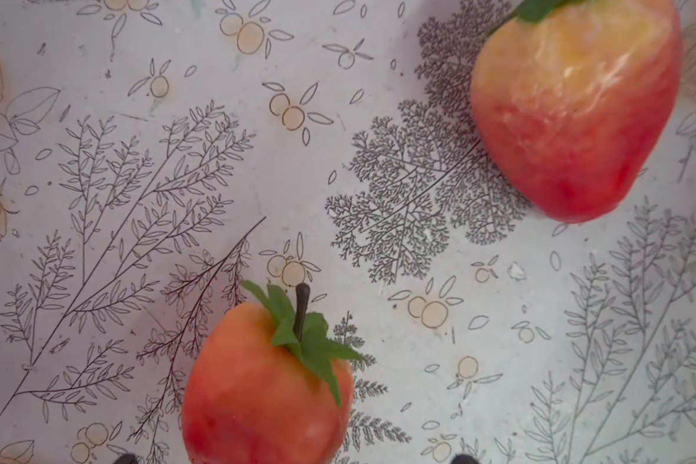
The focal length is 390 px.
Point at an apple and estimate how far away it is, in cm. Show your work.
Position in the image: (576, 72)
Endpoints: (482, 47), (668, 118)
Size in pixels = √((668 - 482)² + (118 - 47)²) = 199 px
Real size ≈ 6.3 cm
Depth = focal length × real size / size in pixels = 390 × 6.3 / 199 = 12.3 cm
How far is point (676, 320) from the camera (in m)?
0.158
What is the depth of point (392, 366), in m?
0.164
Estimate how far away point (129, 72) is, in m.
0.172
